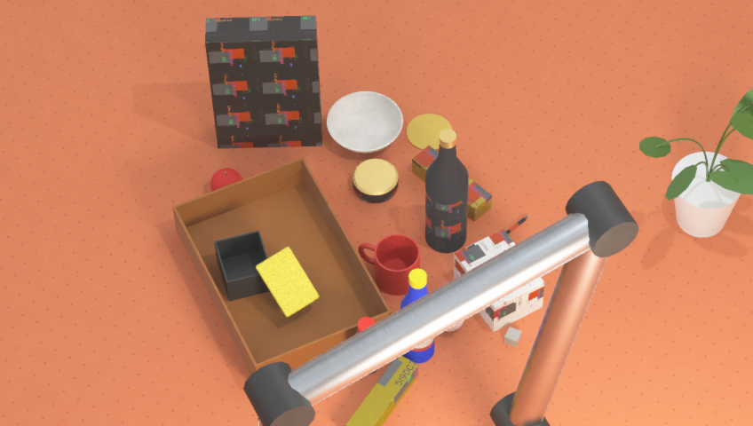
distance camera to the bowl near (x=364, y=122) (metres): 4.11
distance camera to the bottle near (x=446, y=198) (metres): 3.80
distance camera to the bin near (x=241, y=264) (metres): 3.92
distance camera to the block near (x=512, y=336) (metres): 3.80
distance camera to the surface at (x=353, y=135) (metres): 4.09
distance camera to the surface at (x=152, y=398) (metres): 3.76
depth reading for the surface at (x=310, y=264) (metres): 3.92
